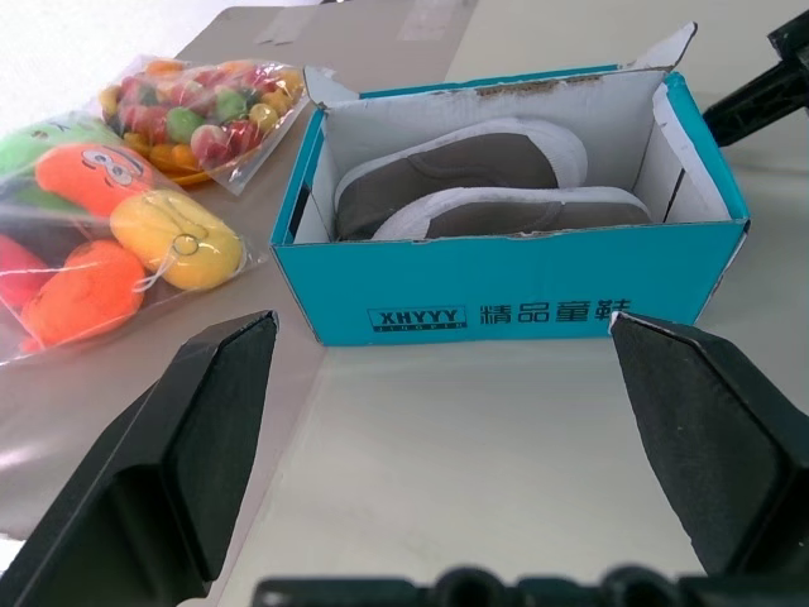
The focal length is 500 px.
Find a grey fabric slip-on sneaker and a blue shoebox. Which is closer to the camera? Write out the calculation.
Grey fabric slip-on sneaker: pixel (503, 152), depth ≈ 28.9 cm
Blue shoebox: pixel (529, 285), depth ≈ 24.1 cm
Comparison: 24.1 < 28.9
Closer to the camera: blue shoebox
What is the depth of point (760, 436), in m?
0.062
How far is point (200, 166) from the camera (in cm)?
42.0
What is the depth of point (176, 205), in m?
0.353
